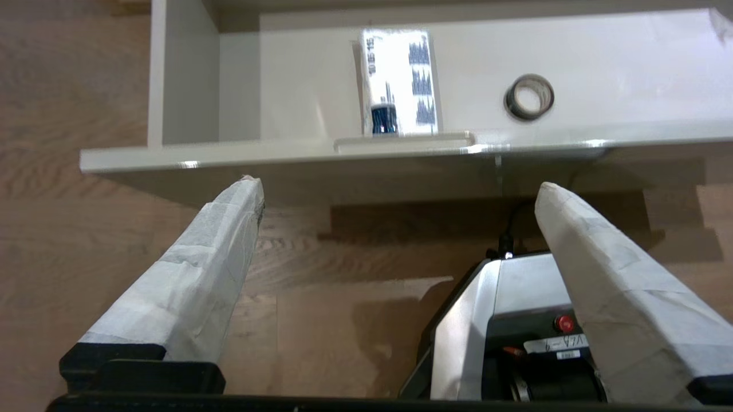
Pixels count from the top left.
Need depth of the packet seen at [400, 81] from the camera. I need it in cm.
49.5 centimeters
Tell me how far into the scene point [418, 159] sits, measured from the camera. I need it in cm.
32.2 centimeters
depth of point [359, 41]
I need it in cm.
54.3 centimeters
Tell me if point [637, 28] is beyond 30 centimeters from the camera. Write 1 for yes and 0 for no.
1
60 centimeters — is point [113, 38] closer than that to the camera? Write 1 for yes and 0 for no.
0
